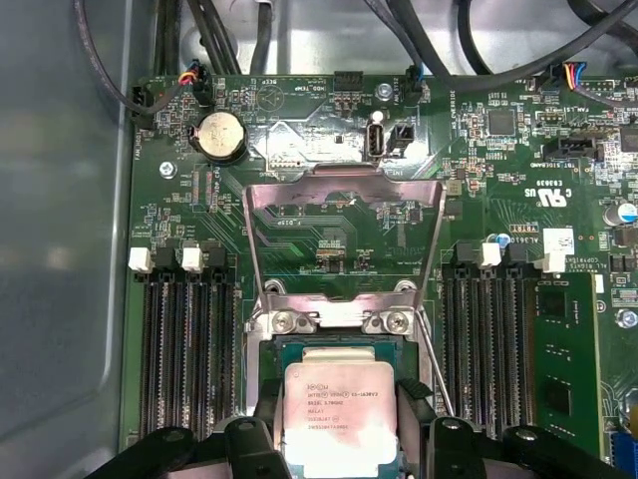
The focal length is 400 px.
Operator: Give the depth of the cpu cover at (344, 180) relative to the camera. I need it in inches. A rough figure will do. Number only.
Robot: 7
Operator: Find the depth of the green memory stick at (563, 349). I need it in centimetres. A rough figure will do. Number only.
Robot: 14
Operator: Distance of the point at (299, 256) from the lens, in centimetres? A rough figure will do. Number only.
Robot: 17
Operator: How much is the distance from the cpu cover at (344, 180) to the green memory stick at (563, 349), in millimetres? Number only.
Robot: 106
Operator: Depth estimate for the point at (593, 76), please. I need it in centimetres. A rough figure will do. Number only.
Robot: 18
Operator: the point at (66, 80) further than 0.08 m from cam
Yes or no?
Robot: yes
